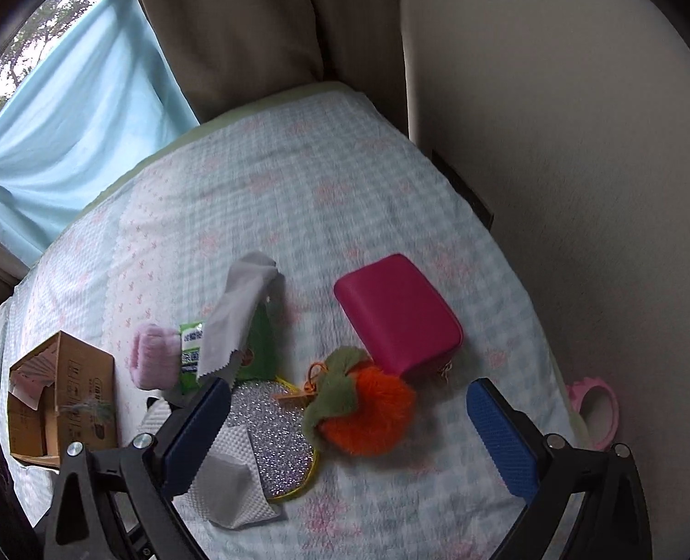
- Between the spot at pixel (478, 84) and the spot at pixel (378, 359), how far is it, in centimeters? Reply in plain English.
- Measured point to point, the spot at pixel (378, 359) and the spot at pixel (478, 84) are 46.8 centimeters apart.
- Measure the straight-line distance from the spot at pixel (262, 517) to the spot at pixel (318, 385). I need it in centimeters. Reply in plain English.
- The 3D distance between the spot at pixel (262, 517) and the spot at pixel (318, 385) comes to 13.1 centimeters.
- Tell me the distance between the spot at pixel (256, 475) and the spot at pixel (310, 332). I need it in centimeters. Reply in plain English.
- The segment joining the spot at pixel (256, 475) and the spot at pixel (310, 332) has a length of 13.7 centimeters.
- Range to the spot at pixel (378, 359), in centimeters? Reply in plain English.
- The photo places the spot at pixel (378, 359) at a depth of 20.3 centimeters.
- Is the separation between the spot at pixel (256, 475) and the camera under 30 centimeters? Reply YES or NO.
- YES
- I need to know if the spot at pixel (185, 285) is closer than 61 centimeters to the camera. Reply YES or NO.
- YES
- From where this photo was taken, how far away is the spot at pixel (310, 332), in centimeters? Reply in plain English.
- From where the picture was taken, the spot at pixel (310, 332) is about 25.1 centimeters away.
